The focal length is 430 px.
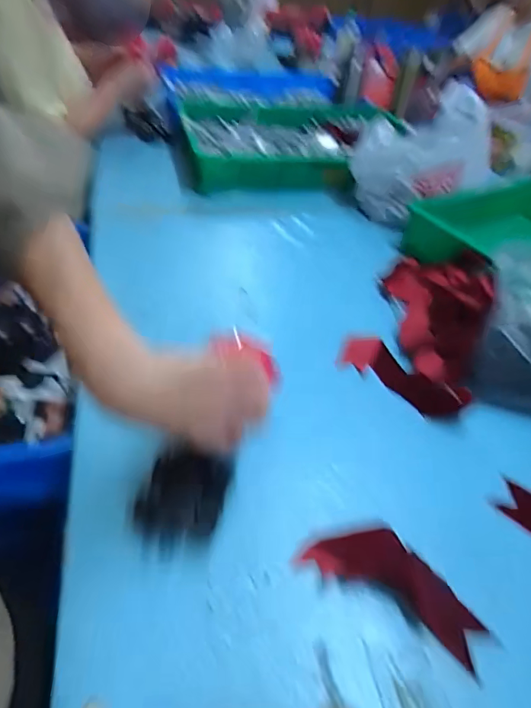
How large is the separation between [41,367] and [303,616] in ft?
1.603

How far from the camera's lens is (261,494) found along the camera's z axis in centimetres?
41.8

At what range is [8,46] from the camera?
0.788 metres

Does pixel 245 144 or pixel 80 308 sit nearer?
pixel 80 308

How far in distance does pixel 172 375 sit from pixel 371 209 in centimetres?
64.4

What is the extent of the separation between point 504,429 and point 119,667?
1.390ft

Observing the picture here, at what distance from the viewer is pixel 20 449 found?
0.441 metres

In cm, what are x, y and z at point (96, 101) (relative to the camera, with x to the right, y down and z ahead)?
(-38.2, -57.2, 98.3)

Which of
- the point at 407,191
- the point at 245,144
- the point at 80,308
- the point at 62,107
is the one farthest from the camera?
the point at 245,144

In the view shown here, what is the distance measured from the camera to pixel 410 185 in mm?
745

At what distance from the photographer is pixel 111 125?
103.5 centimetres

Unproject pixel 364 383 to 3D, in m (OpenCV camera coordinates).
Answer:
(0.121, 0.036, 0.527)

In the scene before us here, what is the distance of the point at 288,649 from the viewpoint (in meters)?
0.325

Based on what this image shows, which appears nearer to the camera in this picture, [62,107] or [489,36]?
[62,107]

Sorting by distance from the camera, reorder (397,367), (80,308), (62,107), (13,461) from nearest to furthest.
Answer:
(80,308), (13,461), (397,367), (62,107)

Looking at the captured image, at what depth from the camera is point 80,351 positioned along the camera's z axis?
0.286 m

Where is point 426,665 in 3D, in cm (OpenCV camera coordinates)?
(11.8, 22.8, 31.7)

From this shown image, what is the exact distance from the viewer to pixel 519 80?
133.3cm

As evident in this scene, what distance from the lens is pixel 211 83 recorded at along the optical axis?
124.2 centimetres

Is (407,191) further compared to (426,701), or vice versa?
(407,191)

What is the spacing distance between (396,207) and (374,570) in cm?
63.9

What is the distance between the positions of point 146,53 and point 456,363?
1.050 m

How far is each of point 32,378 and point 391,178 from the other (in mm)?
683
